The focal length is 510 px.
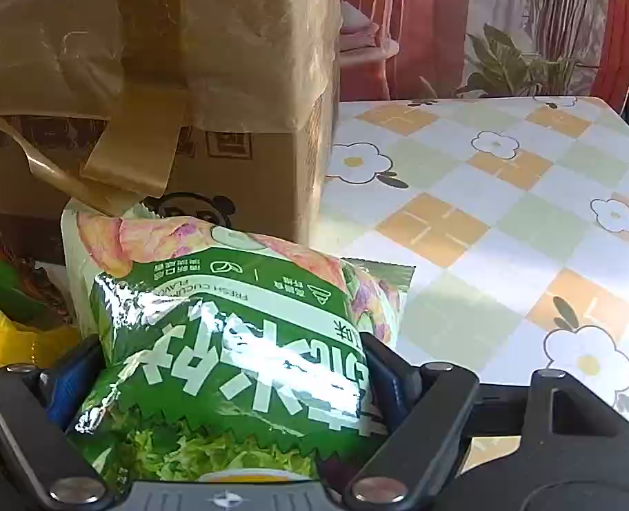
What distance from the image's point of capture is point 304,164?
22.9 centimetres

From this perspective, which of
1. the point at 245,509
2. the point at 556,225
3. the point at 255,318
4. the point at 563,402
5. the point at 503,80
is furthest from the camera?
the point at 503,80

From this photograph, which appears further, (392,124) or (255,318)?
(392,124)

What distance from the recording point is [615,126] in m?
0.429

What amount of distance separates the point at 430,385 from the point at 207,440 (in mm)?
44

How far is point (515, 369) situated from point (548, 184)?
0.564 ft

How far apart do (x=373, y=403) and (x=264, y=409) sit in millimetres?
25

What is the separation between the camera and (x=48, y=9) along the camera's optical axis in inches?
6.89

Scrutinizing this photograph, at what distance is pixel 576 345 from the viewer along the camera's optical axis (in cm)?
24.7

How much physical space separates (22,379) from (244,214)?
162mm

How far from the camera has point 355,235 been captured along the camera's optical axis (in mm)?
312

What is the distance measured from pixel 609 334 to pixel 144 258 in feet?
0.816

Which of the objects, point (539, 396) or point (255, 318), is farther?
point (255, 318)

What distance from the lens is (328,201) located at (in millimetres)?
338

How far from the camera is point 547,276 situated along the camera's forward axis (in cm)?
28.4

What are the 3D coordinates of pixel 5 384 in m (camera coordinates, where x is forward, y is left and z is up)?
(0.078, 0.054, -0.024)

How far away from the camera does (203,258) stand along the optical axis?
118 mm

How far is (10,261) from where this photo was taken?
193 mm

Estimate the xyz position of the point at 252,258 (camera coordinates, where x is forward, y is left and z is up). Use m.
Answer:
(0.121, 0.015, -0.001)

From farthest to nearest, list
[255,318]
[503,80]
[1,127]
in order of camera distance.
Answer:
[503,80]
[1,127]
[255,318]

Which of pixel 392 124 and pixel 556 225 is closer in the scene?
pixel 556 225

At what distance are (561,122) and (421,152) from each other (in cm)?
16.2

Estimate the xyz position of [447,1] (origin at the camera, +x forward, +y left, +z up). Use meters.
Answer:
(0.652, -0.201, 0.351)
